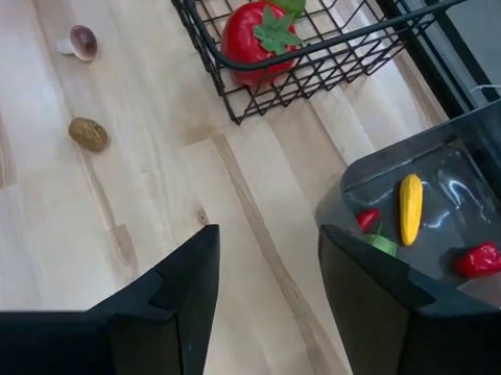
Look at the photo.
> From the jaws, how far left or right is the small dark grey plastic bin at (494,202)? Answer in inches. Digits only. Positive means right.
+9.1
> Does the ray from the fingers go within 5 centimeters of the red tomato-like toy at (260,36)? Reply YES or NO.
NO
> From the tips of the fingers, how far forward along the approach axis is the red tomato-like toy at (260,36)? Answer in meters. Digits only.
0.205
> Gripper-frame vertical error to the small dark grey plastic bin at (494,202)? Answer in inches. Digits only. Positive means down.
+3.0
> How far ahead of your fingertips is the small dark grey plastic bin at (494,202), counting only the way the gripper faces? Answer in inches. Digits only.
8.2
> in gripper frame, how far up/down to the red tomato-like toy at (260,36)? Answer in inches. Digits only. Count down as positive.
-2.8
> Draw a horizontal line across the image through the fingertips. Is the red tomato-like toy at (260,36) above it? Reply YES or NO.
YES
